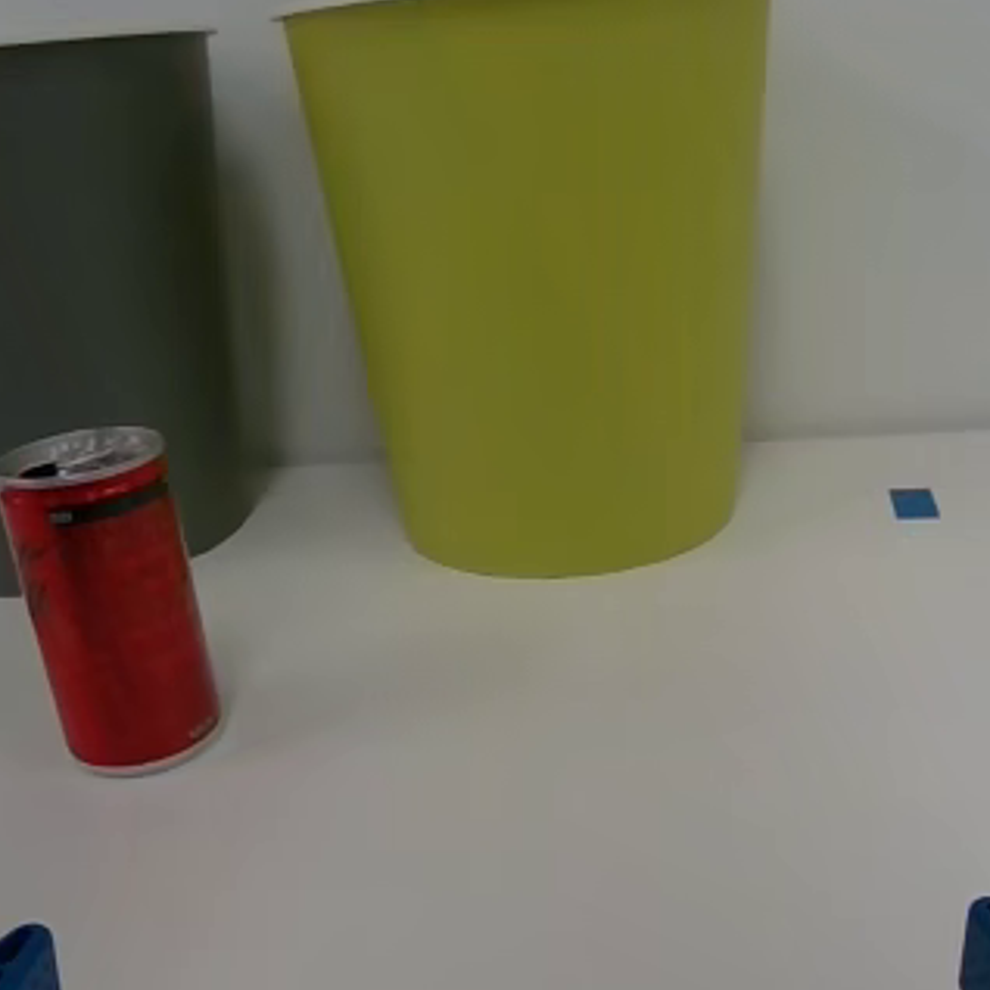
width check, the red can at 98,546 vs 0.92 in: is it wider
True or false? True.
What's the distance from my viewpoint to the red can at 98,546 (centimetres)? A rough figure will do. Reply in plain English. The distance from the camera to the red can at 98,546 is 37 cm.
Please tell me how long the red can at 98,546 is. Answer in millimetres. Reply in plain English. A ruler laid along the red can at 98,546 would read about 111 mm.
